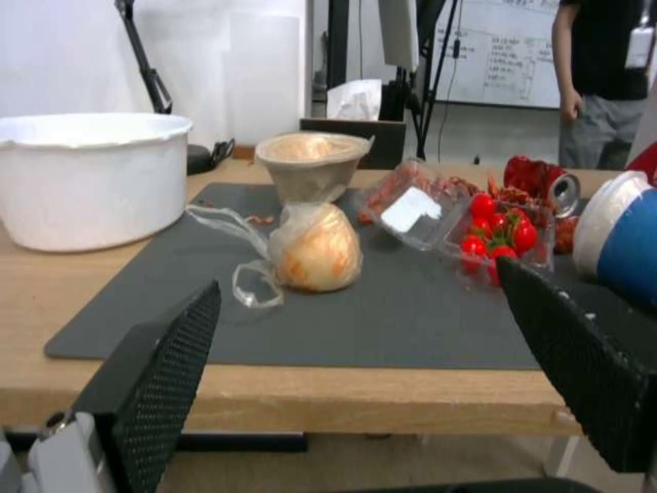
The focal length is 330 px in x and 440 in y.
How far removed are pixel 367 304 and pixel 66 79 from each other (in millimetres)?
849

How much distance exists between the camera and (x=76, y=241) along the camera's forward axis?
13.65 inches

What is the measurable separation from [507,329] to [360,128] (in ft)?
1.63

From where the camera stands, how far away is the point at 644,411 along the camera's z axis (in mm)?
67

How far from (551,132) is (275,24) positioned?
2846 millimetres

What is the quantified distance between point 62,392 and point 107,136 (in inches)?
15.09

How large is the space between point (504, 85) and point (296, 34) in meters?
2.31

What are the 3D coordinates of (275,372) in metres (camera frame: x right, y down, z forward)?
(-0.035, 0.062, 0.226)

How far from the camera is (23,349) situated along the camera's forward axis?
236 millimetres

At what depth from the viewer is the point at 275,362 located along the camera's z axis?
233mm

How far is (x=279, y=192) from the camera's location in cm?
46.4

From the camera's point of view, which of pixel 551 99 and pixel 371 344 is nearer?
pixel 371 344

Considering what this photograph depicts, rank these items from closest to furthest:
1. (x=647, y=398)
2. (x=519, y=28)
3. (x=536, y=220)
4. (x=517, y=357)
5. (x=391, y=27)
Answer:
1. (x=647, y=398)
2. (x=517, y=357)
3. (x=536, y=220)
4. (x=391, y=27)
5. (x=519, y=28)

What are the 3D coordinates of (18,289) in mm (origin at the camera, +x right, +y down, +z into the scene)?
(-278, 26, 297)

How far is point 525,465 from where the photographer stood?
1115mm

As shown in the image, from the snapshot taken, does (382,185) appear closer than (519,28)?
Yes

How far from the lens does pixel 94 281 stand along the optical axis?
31.3 centimetres

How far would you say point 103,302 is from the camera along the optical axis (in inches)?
11.10

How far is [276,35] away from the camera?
2.324 ft

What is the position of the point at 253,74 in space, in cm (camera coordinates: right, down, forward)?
(-16.2, -29.1, 73.2)

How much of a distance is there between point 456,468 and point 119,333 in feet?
3.77

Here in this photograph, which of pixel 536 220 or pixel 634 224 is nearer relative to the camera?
pixel 634 224

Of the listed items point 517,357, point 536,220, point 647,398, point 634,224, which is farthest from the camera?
point 536,220
